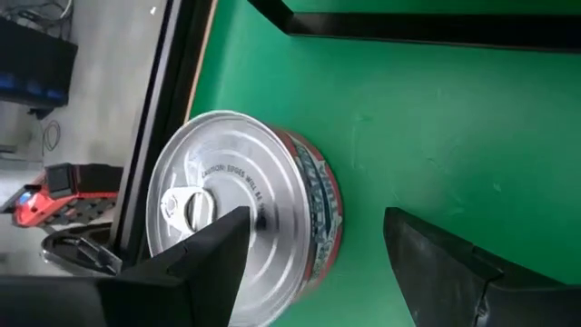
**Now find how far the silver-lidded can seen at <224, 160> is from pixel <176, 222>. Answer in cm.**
approximately 3.5 centimeters

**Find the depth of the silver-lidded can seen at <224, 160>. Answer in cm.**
approximately 11.6 centimeters

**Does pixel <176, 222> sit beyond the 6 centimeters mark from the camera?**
yes

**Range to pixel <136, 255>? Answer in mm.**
approximately 176 millimeters

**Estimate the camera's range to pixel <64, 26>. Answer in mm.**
approximately 2162 millimeters

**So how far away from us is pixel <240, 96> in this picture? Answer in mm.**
approximately 157 millimeters

